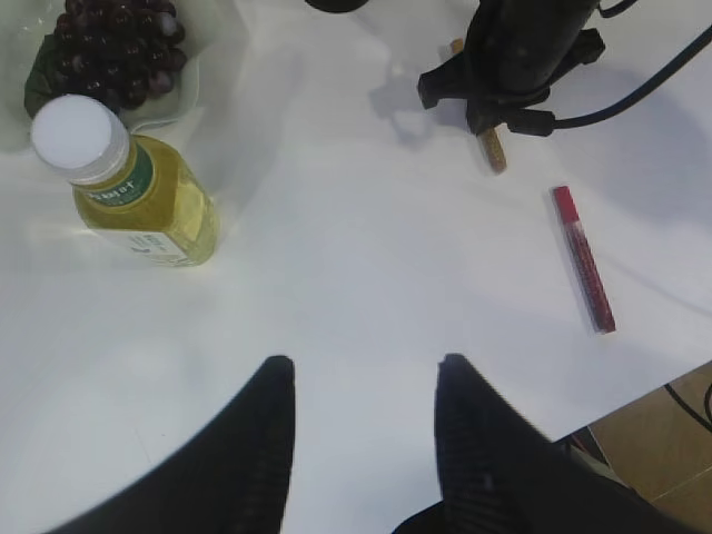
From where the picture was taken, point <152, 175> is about 0.321 metres away.
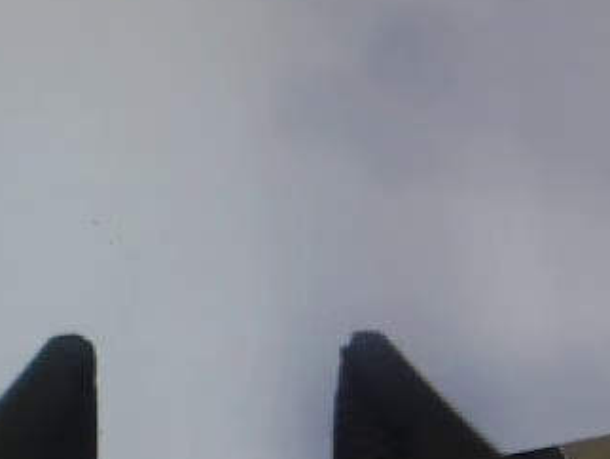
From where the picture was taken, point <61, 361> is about 0.108 metres away.
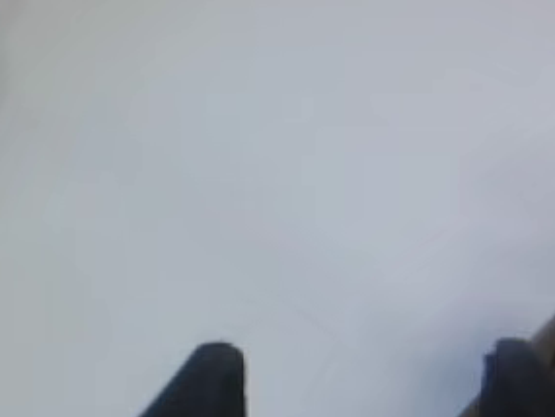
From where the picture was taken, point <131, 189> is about 0.511 metres away.
